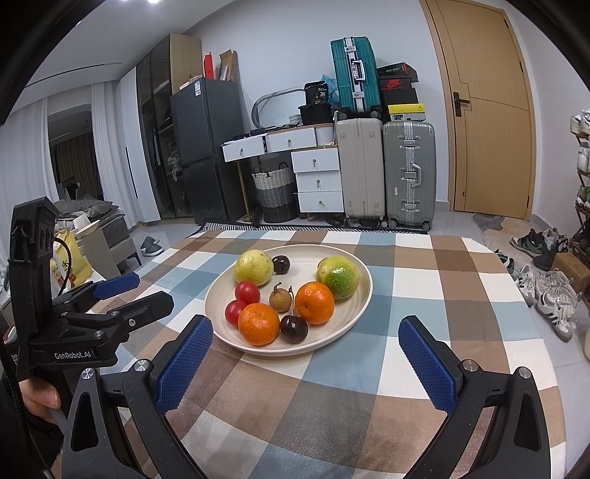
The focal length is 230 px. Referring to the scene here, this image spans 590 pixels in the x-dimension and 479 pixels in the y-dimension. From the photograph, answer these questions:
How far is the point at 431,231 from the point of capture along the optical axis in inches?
54.75

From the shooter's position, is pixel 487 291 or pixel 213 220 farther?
pixel 213 220

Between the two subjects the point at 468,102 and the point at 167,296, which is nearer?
the point at 167,296

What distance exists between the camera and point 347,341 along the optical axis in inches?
8.03

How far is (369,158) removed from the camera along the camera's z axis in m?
1.34

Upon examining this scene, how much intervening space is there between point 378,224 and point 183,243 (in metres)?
1.31

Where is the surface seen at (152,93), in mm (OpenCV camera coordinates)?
(-1750, -1849, 1612)

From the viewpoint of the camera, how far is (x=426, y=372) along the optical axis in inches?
2.76

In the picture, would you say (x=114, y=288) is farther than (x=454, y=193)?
No

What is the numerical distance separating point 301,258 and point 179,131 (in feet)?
7.26

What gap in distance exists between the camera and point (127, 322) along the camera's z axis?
106mm

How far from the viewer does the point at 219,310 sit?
0.829ft

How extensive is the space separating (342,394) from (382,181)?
1454 mm

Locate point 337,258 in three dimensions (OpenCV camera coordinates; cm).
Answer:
(3.4, 0.3, 24.3)

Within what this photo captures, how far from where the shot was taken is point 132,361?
7.46 inches

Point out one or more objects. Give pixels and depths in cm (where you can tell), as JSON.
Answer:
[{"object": "checked bench", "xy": [424, 295], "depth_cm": 24.0}, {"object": "cream plate", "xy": [360, 295]}]

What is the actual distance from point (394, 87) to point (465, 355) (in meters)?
1.64

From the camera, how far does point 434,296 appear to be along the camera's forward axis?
0.23 m
